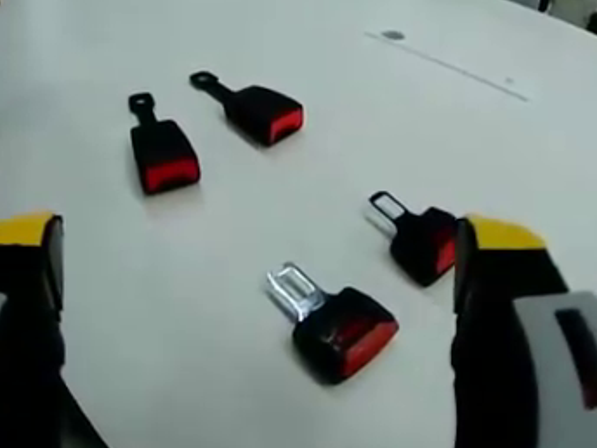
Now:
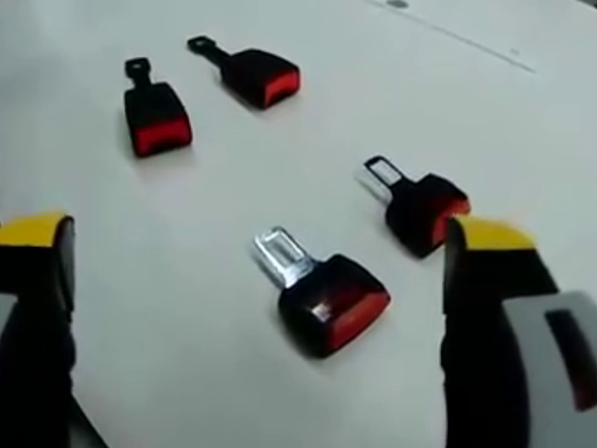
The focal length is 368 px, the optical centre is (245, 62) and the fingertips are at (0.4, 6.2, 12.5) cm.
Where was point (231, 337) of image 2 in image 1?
[245, 367]
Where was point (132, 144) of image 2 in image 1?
[140, 182]
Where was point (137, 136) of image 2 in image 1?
[146, 173]
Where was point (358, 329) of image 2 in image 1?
[369, 356]
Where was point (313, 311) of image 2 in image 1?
[326, 341]
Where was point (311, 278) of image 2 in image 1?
[323, 311]
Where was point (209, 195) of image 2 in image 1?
[219, 232]
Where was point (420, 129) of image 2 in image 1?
[422, 159]
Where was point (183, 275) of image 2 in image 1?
[197, 310]
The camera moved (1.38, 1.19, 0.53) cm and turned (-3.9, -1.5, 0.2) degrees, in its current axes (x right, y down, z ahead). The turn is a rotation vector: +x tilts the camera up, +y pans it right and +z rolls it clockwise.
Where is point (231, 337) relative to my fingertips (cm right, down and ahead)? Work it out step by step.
In image 1: (245, 367)
Lens distortion: too large to triangulate
Depth: about 16.1 cm
Right of the camera: about -0.7 cm
Down from the camera: about 15.2 cm
From the fingertips = (right, down, depth) - fingertips = (-0.7, 15.2, 16.1) - (0.4, 6.2, 12.5) = (-1.1, 9.0, 3.6) cm
Between the fingers? no
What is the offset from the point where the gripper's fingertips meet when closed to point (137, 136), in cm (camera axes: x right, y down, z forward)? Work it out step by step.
In image 1: (146, 173)
Lens distortion: small
With the camera's turn undone = (146, 173) rotated by (3.9, 1.5, -0.2) degrees = (158, 146)
Disparity in x = 158 - 137 = 21 px
Pixels from centre = 158 - 245 = -87 px
Depth = (focal length * move right - pixels from centre * move ahead) / disparity = (368 * 1.38 - (-87) * 0.53) / 21 = (507.84 - (-46.11)) / 21 = 553.95 / 21 = 26.4 cm
Right of the camera: about -8.1 cm
Down from the camera: about 5.6 cm
From the fingertips = (right, down, depth) - fingertips = (-8.1, 5.6, 26.4) - (0.4, 6.2, 12.5) = (-8.5, -0.6, 13.9) cm
Between the fingers? no
